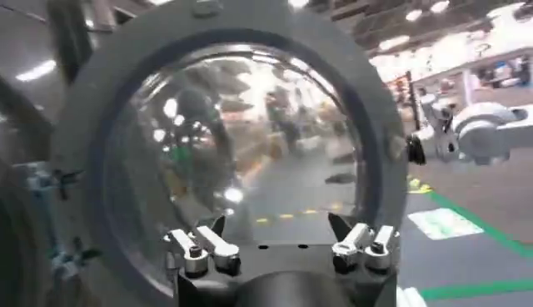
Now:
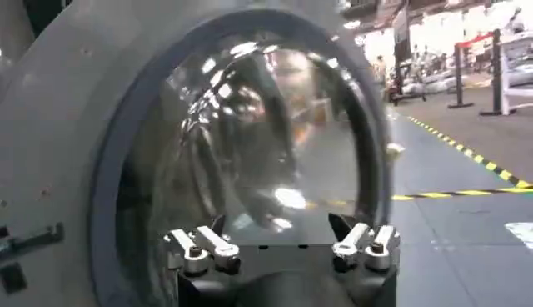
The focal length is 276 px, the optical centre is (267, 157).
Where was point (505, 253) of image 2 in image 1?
[404, 234]
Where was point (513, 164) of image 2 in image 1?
[422, 174]
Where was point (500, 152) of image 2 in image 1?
[416, 166]
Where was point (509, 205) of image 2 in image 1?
[414, 203]
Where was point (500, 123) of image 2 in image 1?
hidden
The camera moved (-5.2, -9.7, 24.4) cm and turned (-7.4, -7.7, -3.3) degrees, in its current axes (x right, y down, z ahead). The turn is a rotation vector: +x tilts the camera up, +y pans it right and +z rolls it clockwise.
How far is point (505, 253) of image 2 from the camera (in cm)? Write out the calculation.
In image 1: (404, 234)
Lens distortion: small
With the camera's turn undone = (404, 234) rotated by (7.4, 7.7, 3.3) degrees = (445, 210)
Parallax in x = 445 - 505 = -60 px
Pixels from centre = 445 - 267 = 178 px
Depth = (focal length * move right - pixels from centre * move ahead) / parallax = (276 * (-5.2) - 178 * 24.4) / (-60) = (-1435.2 - 4343.2) / (-60) = -5778.4 / (-60) = 96.3 cm
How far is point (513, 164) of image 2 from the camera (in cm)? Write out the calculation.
In image 1: (422, 174)
Lens distortion: small
With the camera's turn undone = (422, 174) rotated by (7.4, 7.7, 3.3) degrees = (474, 149)
Parallax in x = 474 - 513 = -39 px
Pixels from centre = 474 - 267 = 207 px
Depth = (focal length * move right - pixels from centre * move ahead) / parallax = (276 * (-5.2) - 207 * 24.4) / (-39) = (-1435.2 - 5050.8) / (-39) = -6486 / (-39) = 166.3 cm
